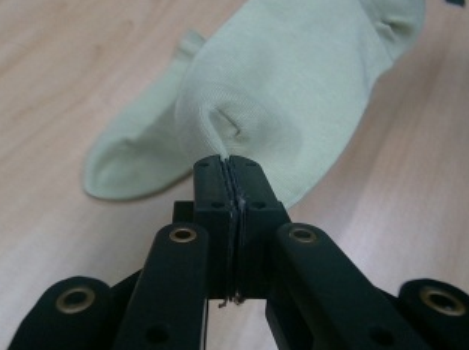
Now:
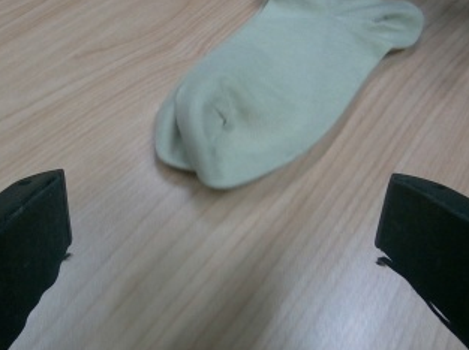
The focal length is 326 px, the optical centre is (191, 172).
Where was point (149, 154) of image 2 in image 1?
[75, 187]
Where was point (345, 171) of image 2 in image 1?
hidden
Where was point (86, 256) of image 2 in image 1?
[38, 263]
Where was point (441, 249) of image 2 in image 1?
on the gripper
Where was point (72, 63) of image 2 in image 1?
[11, 123]
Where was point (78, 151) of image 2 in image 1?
[24, 192]
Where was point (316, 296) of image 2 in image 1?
hidden
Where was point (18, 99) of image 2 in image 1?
out of view
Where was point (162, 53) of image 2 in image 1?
[79, 105]
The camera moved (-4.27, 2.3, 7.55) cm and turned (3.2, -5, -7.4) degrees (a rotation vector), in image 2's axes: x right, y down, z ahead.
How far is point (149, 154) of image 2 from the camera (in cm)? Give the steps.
Same point in image 1: (75, 187)
Lens distortion: small
With the camera's turn undone = (75, 187) rotated by (-3.2, 5, 7.4) degrees = (104, 192)
Disparity in x = 104 - 149 = -45 px
Pixels from centre = 104 - 191 = -87 px
Depth = (focal length · move right - pixels from centre · move ahead) / disparity = (326 · (-4.27) - (-87) · 7.55) / (-45) = (-1392.02 - (-656.85)) / (-45) = -735.17 / (-45) = 16.3 cm
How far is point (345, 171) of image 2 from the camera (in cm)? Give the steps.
Same point in image 1: hidden, so can't triangulate
Depth by eye ≈ 15.9 cm
